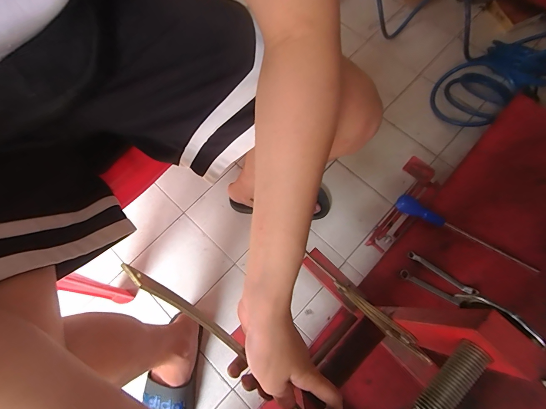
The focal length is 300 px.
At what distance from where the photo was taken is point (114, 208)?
0.40 meters

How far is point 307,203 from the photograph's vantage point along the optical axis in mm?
262

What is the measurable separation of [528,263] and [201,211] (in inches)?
27.90

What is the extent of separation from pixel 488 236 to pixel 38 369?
68.5 cm

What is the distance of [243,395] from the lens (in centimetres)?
66.3

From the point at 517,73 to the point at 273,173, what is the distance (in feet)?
2.73

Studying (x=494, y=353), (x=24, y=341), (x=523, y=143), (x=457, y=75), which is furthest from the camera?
(x=457, y=75)

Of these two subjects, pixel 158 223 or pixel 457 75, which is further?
pixel 457 75

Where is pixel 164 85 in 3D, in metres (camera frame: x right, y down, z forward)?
(-0.134, -0.146, 0.366)

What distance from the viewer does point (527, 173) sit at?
600 millimetres

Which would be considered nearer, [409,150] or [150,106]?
[150,106]

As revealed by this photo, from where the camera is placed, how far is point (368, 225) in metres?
0.75

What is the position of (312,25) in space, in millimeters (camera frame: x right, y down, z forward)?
(31, -139, 231)

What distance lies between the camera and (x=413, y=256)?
56.4 cm

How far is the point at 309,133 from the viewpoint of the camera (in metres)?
0.25

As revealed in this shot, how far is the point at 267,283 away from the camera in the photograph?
0.840ft

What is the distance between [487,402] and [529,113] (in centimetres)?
57.2

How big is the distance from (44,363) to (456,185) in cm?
73.3

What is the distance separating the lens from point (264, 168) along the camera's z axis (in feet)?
0.88

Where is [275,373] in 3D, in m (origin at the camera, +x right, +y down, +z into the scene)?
(0.002, 0.144, 0.254)

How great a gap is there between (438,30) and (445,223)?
2.212 ft

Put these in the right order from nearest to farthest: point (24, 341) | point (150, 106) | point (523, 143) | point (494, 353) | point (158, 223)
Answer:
point (494, 353)
point (24, 341)
point (150, 106)
point (523, 143)
point (158, 223)

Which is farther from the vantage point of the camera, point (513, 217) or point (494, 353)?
point (513, 217)
